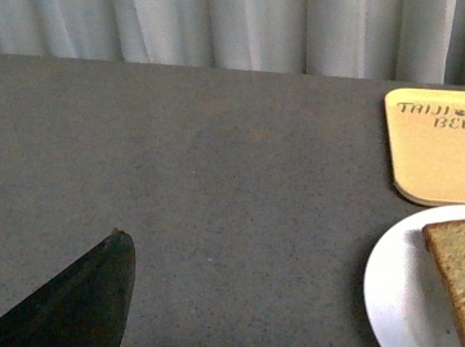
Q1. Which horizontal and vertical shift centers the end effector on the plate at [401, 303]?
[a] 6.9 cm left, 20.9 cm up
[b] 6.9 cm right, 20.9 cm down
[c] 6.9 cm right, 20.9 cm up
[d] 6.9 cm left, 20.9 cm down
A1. [b] 6.9 cm right, 20.9 cm down

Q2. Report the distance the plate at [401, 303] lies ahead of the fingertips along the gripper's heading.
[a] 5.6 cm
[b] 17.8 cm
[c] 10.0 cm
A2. [b] 17.8 cm

